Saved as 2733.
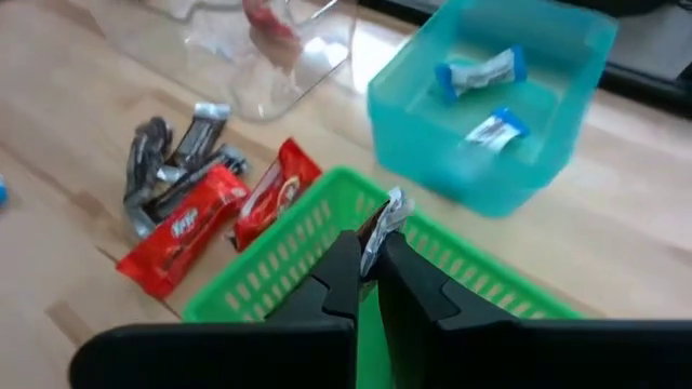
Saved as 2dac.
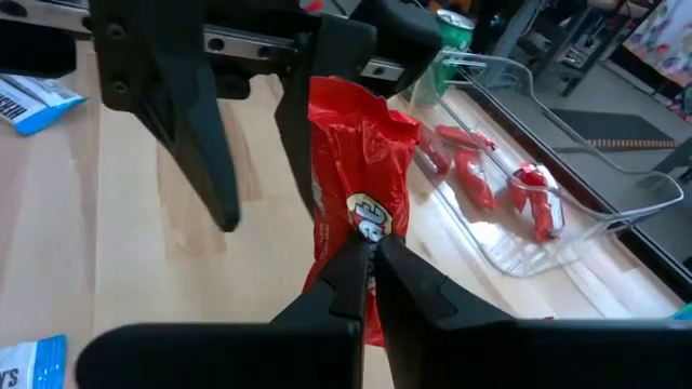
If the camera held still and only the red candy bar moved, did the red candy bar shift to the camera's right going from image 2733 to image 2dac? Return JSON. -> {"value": "yes"}
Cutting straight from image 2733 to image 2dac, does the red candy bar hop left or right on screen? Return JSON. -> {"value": "right"}
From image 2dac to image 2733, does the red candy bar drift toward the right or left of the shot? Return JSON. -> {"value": "left"}
